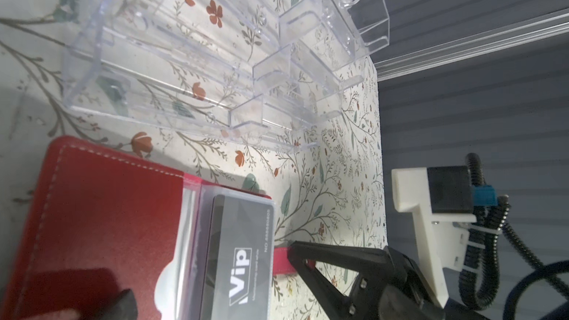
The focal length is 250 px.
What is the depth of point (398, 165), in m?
0.672
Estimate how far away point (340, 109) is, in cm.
39.7
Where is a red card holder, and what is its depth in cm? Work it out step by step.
Location: (101, 227)
Endpoints: (17, 256), (153, 296)
Size in pixels = √((153 - 17)² + (296 - 256)²) = 142 px
Actual size ≈ 4.9 cm
Distance from the camera = focal length · actual size / size in pixels = 250 · 4.9 / 142 = 8.6 cm
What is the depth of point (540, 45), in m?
0.541
